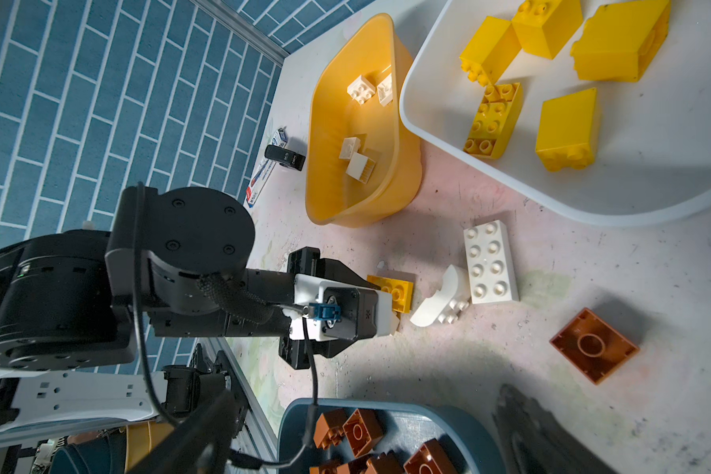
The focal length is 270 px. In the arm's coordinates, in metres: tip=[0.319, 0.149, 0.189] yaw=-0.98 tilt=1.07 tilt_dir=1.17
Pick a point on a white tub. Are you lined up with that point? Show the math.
White tub: pixel (660, 173)
Going straight down, the gripper lands at: (514, 373)
Gap right in the picture ≈ 0.112 m
Gap up in the picture ≈ 0.117 m
Picture right, in the arm's axes = (cos(yaw), sin(yaw)) = (cos(-0.98), sin(-0.98)) = (0.557, -0.830)
Picture up, in the arm's axes = (-sin(yaw), cos(yaw)) = (0.830, 0.557)
Move = gap right · picture right + gap up · picture up = 0.112 · (0.557, -0.830) + 0.117 · (0.830, 0.557) = (0.159, -0.028) m
Target = tip + move = (0.319, 0.149) + (0.159, -0.028) = (0.478, 0.121) m
Distance to move = √(0.159² + (-0.028)²) = 0.161 m
Lined up (within 0.02 m)? 0.161 ≥ 0.02, so no
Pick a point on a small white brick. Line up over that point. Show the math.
Small white brick: pixel (486, 239)
Going straight down, the gripper lands at: (514, 373)
Gap right in the picture ≈ 0.003 m
Gap up in the picture ≈ 0.100 m
Picture right, in the arm's axes = (cos(yaw), sin(yaw)) = (cos(-0.98), sin(-0.98)) = (0.557, -0.830)
Picture up, in the arm's axes = (-sin(yaw), cos(yaw)) = (0.830, 0.557)
Move = gap right · picture right + gap up · picture up = 0.003 · (0.557, -0.830) + 0.100 · (0.830, 0.557) = (0.085, 0.053) m
Target = tip + move = (0.319, 0.149) + (0.085, 0.053) = (0.404, 0.202) m
Distance to move = √(0.085² + 0.053²) = 0.100 m
Lined up already (within 0.02 m)? 0.100 ≥ 0.02, so no
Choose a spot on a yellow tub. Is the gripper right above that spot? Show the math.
Yellow tub: pixel (386, 143)
Going straight down, the gripper lands at: (514, 373)
Gap right in the picture ≈ -0.107 m
Gap up in the picture ≈ 0.268 m
Picture right, in the arm's axes = (cos(yaw), sin(yaw)) = (cos(-0.98), sin(-0.98)) = (0.557, -0.830)
Picture up, in the arm's axes = (-sin(yaw), cos(yaw)) = (0.830, 0.557)
Move = gap right · picture right + gap up · picture up = -0.107 · (0.557, -0.830) + 0.268 · (0.830, 0.557) = (0.163, 0.238) m
Target = tip + move = (0.319, 0.149) + (0.163, 0.238) = (0.482, 0.387) m
Distance to move = √(0.163² + 0.238²) = 0.288 m
Lined up (within 0.02 m)? 0.288 ≥ 0.02, so no
